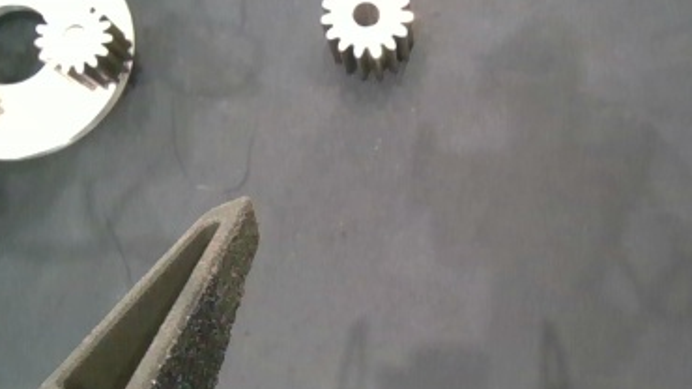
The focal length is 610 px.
Quick one: depth of the spot at (4, 212) (mm)? Tell me briefly.
Answer:
The distance between the lens and the spot at (4, 212) is 381 mm.
From this vantage point, how far off is the spot at (655, 169) (mm)? Tell me briefly.
Answer:
Measured from the camera, the spot at (655, 169) is 330 mm away.
So how far away from us is the spot at (588, 135) in this picture (mm)? Tell me briefly.
Answer:
From where the picture was taken, the spot at (588, 135) is about 340 mm away.
i need the depth for the spot at (257, 210)
(in mm) Tell me briefly.
Answer:
The distance from the camera to the spot at (257, 210) is 359 mm.
